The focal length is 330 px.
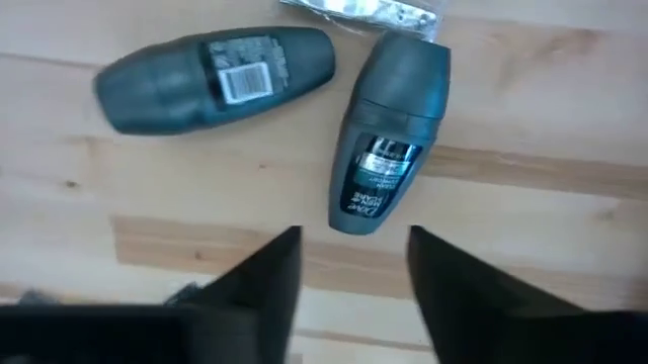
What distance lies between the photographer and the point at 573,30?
0.166 metres

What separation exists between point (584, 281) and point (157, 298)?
291 millimetres

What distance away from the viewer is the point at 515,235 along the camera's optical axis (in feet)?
0.667

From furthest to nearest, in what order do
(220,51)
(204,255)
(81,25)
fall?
(204,255) > (81,25) > (220,51)

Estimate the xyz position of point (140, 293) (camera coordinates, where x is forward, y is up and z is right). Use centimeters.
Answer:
(23.6, -8.0, -13.3)

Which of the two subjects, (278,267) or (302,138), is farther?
(302,138)

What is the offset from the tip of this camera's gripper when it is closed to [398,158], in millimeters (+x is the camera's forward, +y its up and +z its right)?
(44, 30, 24)

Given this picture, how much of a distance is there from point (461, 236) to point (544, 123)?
0.261 feet

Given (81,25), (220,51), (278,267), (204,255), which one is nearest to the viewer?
(278,267)

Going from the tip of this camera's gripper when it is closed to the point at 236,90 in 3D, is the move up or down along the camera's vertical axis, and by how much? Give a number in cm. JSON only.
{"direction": "up", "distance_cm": 6.2}

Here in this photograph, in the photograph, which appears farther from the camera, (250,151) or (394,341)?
(394,341)

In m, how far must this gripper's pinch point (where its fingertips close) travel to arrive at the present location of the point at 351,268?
0.116

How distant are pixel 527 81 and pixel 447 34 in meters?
0.050

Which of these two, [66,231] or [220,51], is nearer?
[220,51]

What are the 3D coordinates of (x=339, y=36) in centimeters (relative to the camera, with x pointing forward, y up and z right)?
(17.3, 7.7, 0.8)

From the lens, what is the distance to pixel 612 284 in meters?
0.210

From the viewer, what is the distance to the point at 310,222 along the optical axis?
8.24 inches

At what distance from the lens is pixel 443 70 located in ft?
0.474

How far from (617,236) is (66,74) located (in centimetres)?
34.2

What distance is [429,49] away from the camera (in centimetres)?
14.1

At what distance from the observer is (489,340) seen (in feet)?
0.203

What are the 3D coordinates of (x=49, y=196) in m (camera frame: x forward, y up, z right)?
(0.215, -0.009, -0.182)

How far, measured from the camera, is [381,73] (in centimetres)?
14.3

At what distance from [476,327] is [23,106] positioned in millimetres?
260

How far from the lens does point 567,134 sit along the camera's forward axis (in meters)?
0.182

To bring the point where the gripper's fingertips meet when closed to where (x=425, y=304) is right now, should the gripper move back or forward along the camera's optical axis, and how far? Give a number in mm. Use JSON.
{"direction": "back", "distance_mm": 18}

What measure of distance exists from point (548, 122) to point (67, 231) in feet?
1.018
